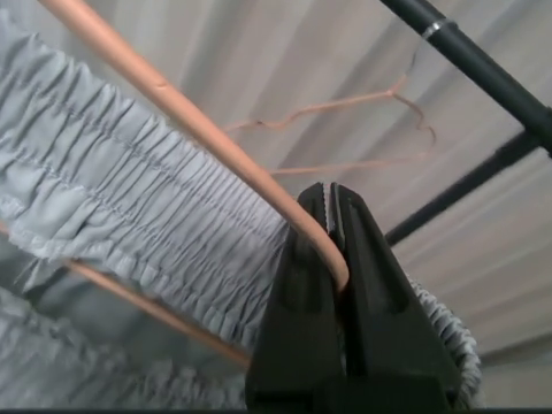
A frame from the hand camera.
Estimate the camera's range to point (444, 259).
A: 106.9 in B: 50.0 in
B
Say which is nearer to the lens: point (181, 61) or point (358, 89).
A: point (358, 89) B: point (181, 61)
A
Estimate the true distance between point (444, 259) and point (181, 61).
A: 43.4 in B: 19.9 in
A
Can you estimate how far point (293, 116) is from point (358, 89)?
A: 8.9 in B: 16.5 in C: 4.8 in
A
Has point (483, 212) got more than 70 in of space between it and the camera?
A: No B: Yes
A
What distance separates point (293, 116) from the camera?
A: 158.1 in B: 45.9 in C: 24.8 in D: 85.2 in
B
Does point (320, 25) lie beyond 80 in of the camera?
A: No B: Yes
A
